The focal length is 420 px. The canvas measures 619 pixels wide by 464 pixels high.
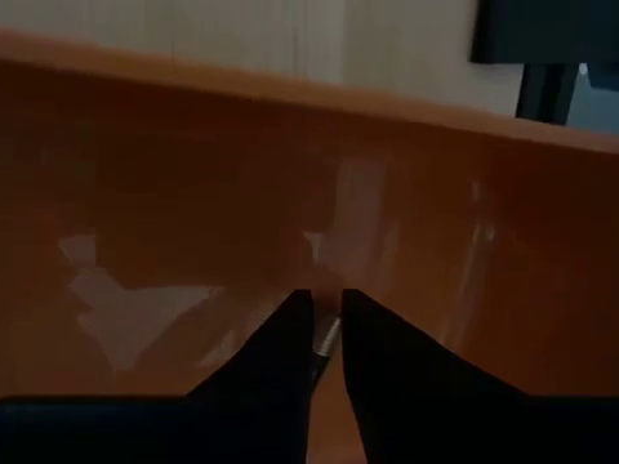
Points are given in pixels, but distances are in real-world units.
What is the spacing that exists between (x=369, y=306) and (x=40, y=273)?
7.7 cm

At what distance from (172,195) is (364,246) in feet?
0.191

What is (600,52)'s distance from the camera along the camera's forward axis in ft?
0.417

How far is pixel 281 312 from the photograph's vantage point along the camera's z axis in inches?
3.48

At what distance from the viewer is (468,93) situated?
0.123m

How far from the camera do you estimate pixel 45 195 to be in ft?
0.293

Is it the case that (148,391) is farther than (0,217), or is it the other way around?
(148,391)

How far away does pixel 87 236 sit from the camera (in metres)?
0.096

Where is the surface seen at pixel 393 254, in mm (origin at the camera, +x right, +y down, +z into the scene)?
(26, 7, 132)

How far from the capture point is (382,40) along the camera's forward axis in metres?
0.108

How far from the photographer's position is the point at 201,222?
0.105 meters

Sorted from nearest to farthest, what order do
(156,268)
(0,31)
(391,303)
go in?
(0,31) → (156,268) → (391,303)

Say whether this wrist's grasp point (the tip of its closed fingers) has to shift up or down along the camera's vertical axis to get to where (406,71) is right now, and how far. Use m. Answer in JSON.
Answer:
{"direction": "up", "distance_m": 0.063}

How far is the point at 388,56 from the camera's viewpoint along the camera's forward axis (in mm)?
110

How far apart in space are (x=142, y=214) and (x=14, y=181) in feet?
0.090

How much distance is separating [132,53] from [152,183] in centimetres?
2.9

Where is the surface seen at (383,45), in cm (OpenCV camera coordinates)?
(1.9, -4.8, 10.9)

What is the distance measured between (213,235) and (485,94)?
8.9cm

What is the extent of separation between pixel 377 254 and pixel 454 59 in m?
0.059

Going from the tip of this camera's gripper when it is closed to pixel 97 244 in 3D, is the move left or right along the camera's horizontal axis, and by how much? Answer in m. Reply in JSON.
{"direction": "left", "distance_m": 0.054}

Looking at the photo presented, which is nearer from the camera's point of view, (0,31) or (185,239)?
(0,31)

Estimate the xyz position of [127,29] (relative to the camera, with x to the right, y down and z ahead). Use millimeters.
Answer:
(-39, -43, 86)

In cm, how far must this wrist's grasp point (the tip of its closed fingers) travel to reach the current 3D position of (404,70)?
6.7

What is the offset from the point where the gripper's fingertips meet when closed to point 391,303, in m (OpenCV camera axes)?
(0.023, 0.003, 0.028)

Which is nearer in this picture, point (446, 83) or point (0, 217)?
point (0, 217)

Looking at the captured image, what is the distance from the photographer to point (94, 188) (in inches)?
3.65

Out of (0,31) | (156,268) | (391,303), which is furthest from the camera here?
(391,303)
